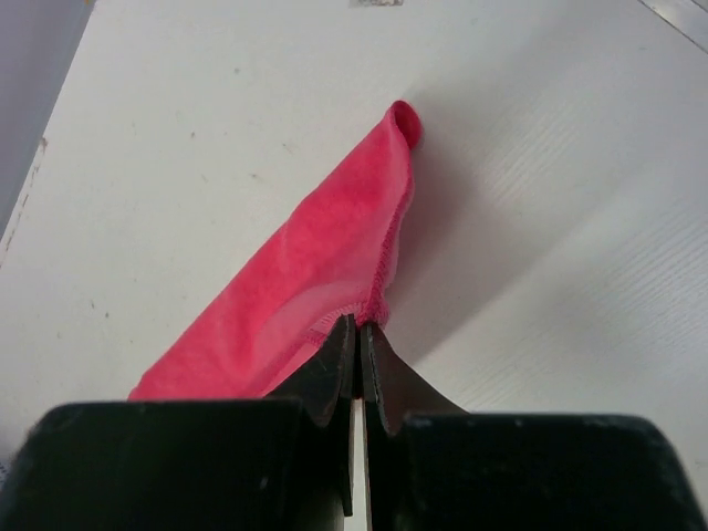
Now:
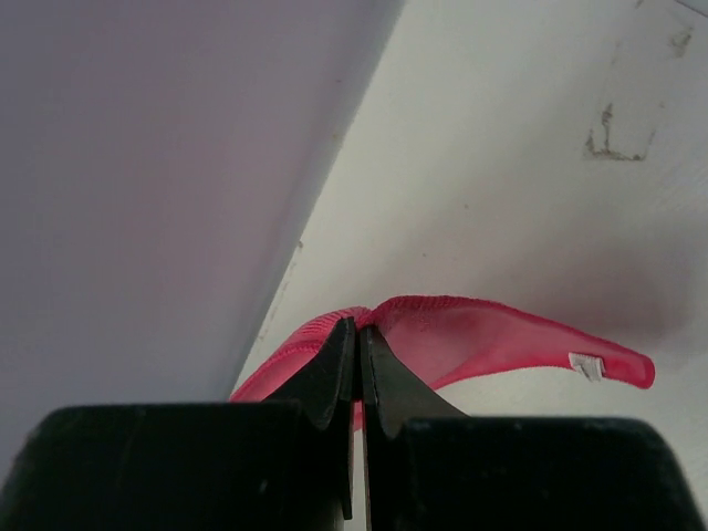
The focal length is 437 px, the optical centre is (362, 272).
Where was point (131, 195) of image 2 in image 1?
out of view
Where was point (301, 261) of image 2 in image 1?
[45, 163]
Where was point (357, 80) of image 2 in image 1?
out of view
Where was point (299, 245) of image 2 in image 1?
[42, 142]
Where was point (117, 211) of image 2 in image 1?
out of view
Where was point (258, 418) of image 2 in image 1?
on the gripper
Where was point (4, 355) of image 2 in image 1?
out of view
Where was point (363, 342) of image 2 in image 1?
on the gripper
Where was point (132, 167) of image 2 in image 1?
out of view
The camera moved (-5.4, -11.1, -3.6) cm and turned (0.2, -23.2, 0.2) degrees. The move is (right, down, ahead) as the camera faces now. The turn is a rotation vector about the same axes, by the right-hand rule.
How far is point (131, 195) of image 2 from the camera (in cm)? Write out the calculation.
Match in image 1: out of view, so can't triangulate
Depth by eye ≈ 47.8 cm
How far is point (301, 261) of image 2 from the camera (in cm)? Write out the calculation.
Match in image 1: (45, 163)
Lens distortion: small
With the camera's turn undone = (45, 163) rotated by (-0.2, 23.2, -0.2) degrees = (263, 184)
Disparity in y = 184 − 261 = -77 px
Pixels from centre = 184 − 272 = -88 px
Depth = (focal length × move down − pixels from centre × move ahead) ÷ disparity = (437 × (-11.1) − (-88) × (-3.6)) ÷ (-77) = (-4850.7 − 316.8) ÷ (-77) = -5167.5 ÷ (-77) = 67.1 cm
